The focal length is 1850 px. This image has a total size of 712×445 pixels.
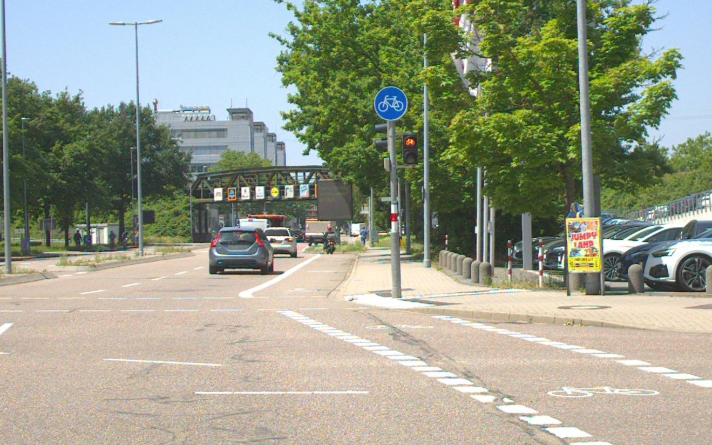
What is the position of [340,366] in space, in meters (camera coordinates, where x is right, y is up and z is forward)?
(-0.15, -1.36, 17.58)

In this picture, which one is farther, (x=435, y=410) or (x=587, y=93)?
(x=587, y=93)

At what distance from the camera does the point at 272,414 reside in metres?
13.4

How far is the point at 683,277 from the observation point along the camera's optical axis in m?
32.4

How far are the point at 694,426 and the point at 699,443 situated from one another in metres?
0.96

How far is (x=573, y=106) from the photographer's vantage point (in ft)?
120

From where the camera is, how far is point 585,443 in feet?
38.8

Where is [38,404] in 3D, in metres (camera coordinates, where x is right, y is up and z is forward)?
(-2.45, -1.39, 14.25)

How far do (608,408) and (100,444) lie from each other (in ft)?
13.2

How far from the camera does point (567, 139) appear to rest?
32315 millimetres

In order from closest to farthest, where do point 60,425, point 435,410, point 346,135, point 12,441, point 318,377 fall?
1. point 12,441
2. point 60,425
3. point 435,410
4. point 318,377
5. point 346,135

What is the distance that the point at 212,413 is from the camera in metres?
13.6

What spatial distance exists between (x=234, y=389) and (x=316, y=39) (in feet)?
171

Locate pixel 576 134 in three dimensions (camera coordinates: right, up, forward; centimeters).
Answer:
(394, 156, 3303)

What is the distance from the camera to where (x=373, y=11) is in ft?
224

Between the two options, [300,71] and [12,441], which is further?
[300,71]

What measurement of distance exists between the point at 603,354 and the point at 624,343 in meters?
1.94

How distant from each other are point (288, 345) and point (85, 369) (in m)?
3.53

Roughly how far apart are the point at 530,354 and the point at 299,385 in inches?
146

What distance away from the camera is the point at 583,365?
17249mm

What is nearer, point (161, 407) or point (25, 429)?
point (25, 429)

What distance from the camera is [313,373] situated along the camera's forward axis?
16.8m

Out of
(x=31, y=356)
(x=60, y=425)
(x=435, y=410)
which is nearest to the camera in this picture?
(x=60, y=425)
